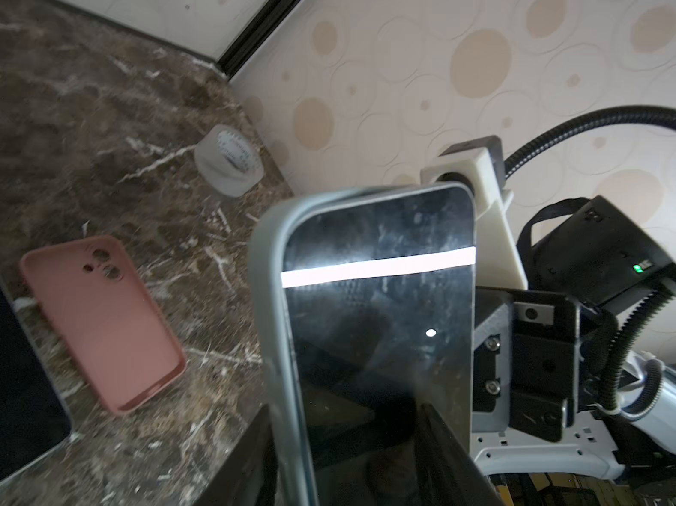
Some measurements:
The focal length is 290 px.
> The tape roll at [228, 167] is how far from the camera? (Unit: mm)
about 430 mm
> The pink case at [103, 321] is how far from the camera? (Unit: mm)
about 261 mm
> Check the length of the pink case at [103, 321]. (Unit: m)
about 0.152 m
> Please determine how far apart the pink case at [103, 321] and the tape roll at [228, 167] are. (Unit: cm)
about 25.1 cm
